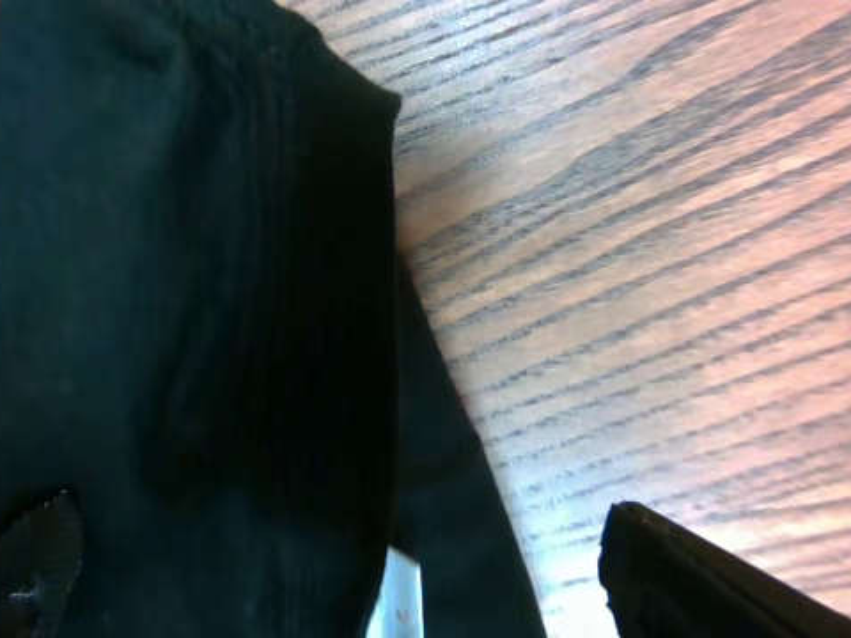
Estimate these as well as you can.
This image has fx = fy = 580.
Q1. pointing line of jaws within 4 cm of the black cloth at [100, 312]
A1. No

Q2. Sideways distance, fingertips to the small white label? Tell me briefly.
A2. Probably 1.5 cm right.

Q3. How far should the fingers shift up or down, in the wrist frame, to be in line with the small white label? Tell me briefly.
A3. I'd say 7.1 cm down.

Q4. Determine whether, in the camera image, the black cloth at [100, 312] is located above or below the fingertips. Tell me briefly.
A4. In the camera image, the black cloth at [100, 312] is above the fingertips.

